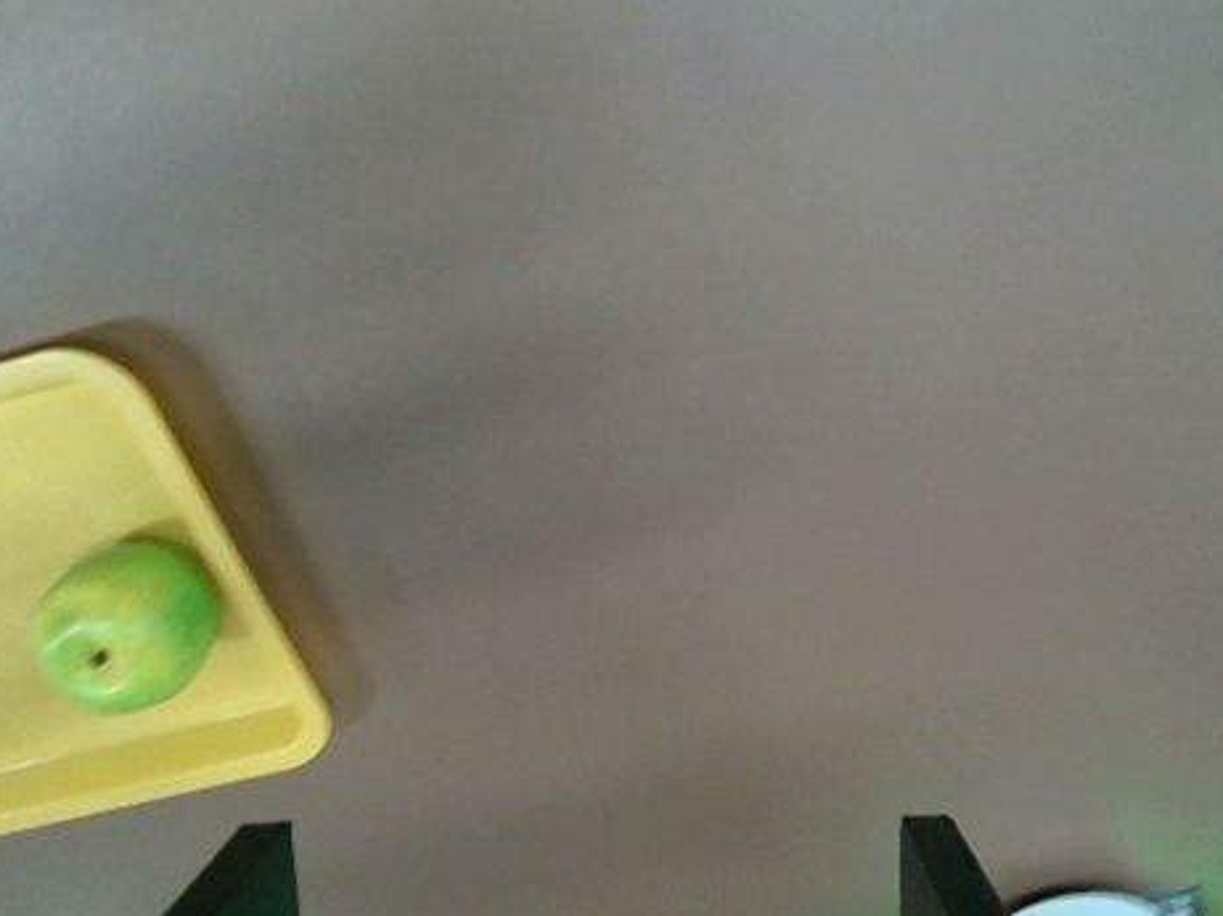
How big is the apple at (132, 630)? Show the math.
Actual span ≈ 7.9 cm
Endpoints: (71, 569), (187, 685)
Apparent span = √((187 - 71)² + (685 - 569)²) = 164 px
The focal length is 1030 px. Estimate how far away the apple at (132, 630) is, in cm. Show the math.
Distance from the camera = focal length × actual span / apparent span = 1030 × 7.9 / 164 = 49.6 cm
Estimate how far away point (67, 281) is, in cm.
47.3
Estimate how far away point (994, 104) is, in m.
0.443
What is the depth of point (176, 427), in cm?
51.0
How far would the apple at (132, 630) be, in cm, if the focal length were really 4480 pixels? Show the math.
Distance from the camera = focal length × actual span / apparent span = 4480 × 7.9 / 164 = 215.8 cm
